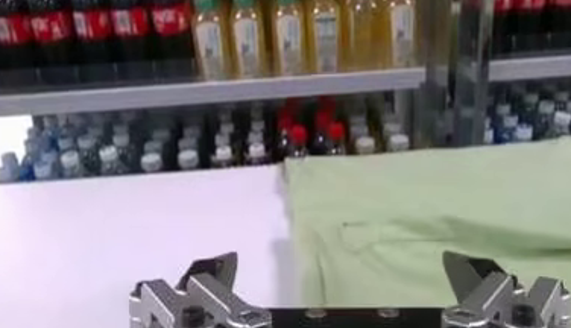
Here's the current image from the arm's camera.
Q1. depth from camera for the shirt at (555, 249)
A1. About 31.7cm

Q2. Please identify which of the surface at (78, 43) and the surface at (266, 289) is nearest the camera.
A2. The surface at (266, 289)

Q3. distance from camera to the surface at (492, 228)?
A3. About 32.9cm

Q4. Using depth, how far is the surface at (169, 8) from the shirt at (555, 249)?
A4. About 77.5cm

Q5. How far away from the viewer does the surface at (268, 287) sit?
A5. About 30.7cm

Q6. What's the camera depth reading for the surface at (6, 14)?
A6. About 89.6cm

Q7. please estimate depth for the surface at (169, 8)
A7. About 90.1cm

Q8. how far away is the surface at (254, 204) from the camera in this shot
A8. About 39.4cm

